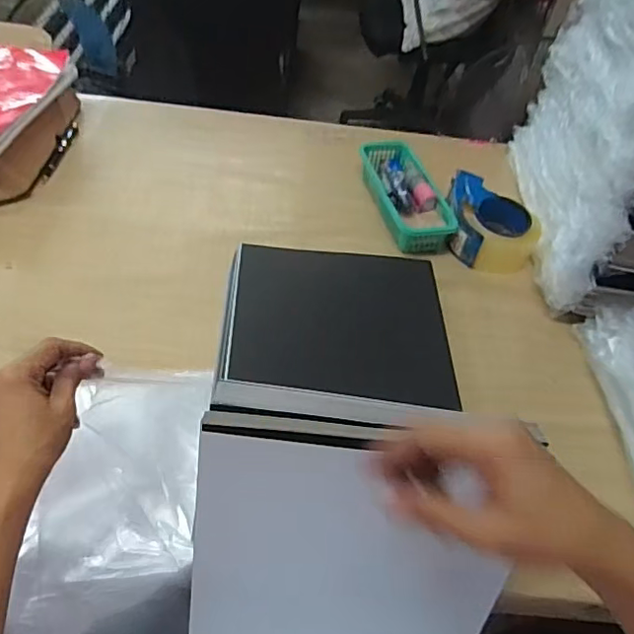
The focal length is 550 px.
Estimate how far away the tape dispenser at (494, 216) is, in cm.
80.4
